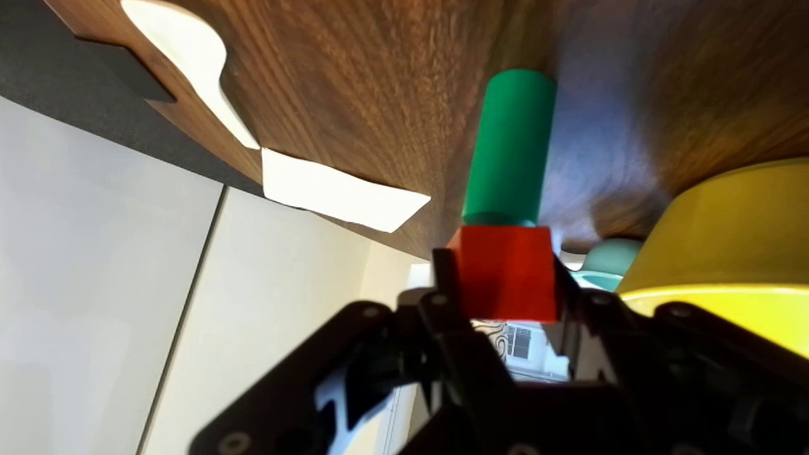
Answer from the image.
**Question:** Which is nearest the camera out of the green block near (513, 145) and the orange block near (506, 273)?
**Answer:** orange block

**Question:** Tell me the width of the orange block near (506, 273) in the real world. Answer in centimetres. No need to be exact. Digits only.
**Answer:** 3

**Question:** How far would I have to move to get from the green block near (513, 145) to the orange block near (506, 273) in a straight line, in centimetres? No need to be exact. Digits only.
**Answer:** 6

